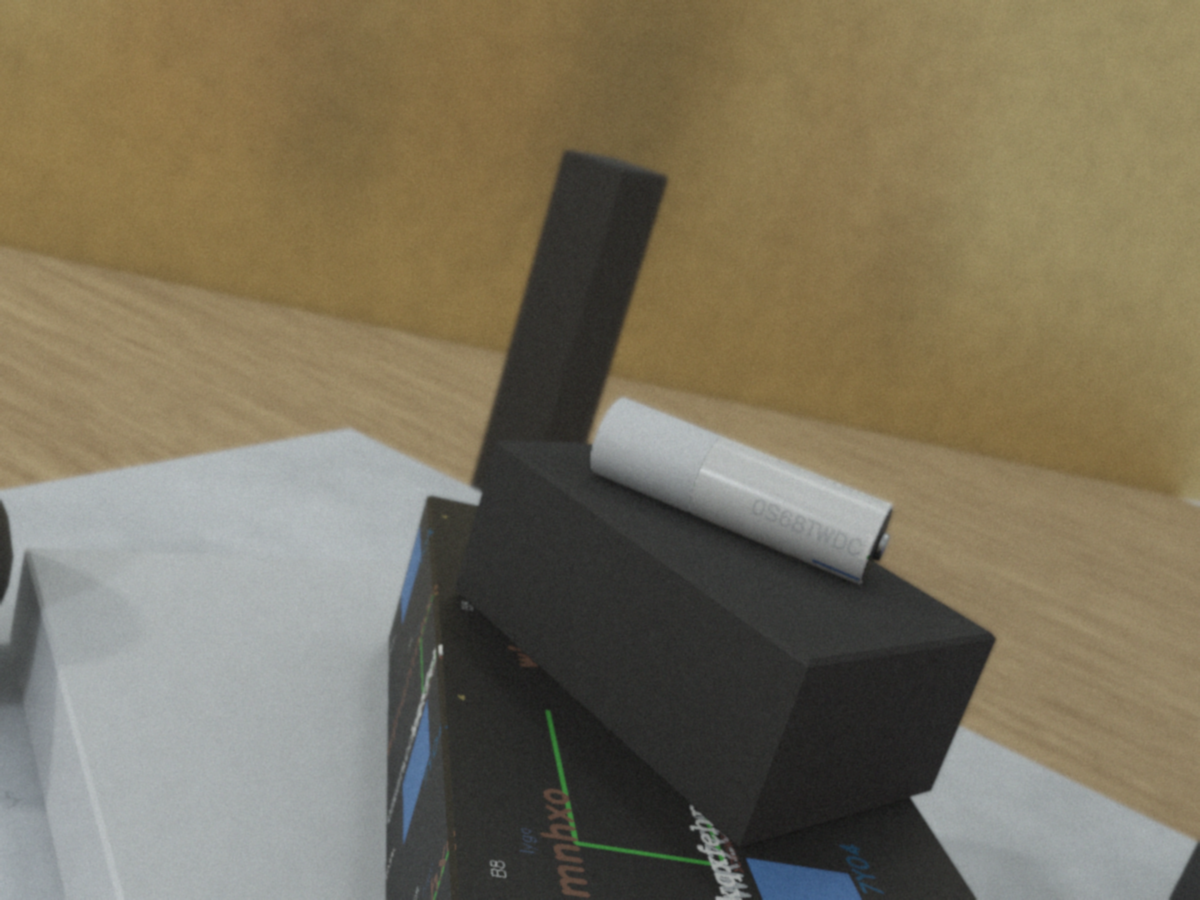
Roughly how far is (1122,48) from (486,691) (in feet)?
12.783

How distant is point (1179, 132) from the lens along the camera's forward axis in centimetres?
372.5

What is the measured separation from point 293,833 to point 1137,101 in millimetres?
3968

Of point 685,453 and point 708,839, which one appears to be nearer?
point 708,839

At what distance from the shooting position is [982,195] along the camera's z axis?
361.3cm

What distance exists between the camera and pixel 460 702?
0.628 feet

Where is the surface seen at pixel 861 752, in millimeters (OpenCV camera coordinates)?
(40, 46, 186)

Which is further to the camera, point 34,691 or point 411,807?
point 34,691

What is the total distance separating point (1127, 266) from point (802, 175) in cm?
118.5

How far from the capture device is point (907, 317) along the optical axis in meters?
3.692

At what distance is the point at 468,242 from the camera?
3230mm

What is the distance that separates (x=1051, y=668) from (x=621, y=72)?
1.826 m

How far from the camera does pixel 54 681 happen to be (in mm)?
236

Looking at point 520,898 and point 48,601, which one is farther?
point 48,601

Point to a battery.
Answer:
(742, 489)

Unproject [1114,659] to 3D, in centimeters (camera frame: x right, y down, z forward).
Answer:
(103.1, 42.0, 245.6)

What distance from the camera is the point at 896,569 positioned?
259.2 cm

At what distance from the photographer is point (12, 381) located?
7.015 feet
